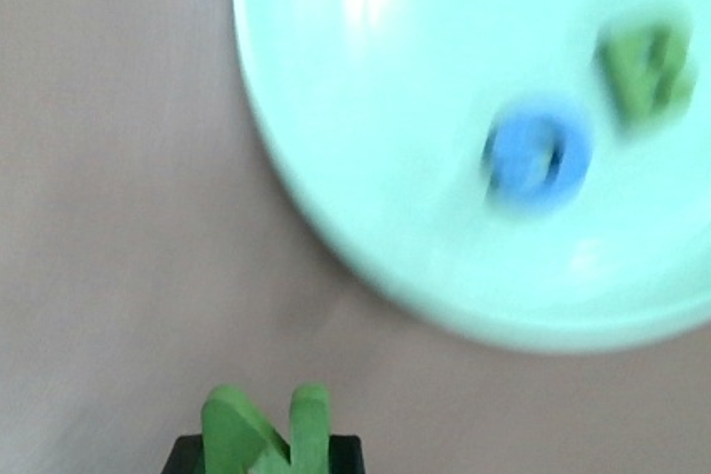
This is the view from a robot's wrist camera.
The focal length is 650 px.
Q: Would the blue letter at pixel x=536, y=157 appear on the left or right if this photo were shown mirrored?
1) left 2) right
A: 1
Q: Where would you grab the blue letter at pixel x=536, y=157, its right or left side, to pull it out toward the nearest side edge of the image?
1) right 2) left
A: 1
